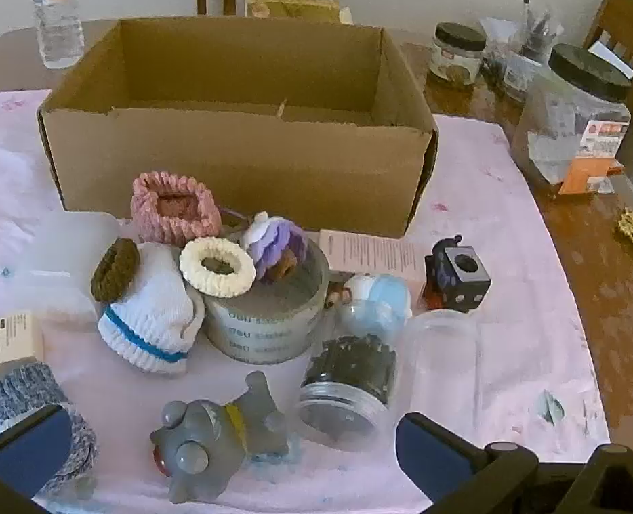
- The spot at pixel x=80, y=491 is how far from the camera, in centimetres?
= 23.8
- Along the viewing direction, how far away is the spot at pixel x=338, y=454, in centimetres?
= 27.8
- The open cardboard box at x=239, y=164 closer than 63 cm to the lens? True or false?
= true
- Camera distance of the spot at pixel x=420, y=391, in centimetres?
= 31.5
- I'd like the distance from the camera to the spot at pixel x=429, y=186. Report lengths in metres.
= 0.476
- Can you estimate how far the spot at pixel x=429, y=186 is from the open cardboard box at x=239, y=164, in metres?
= 0.203
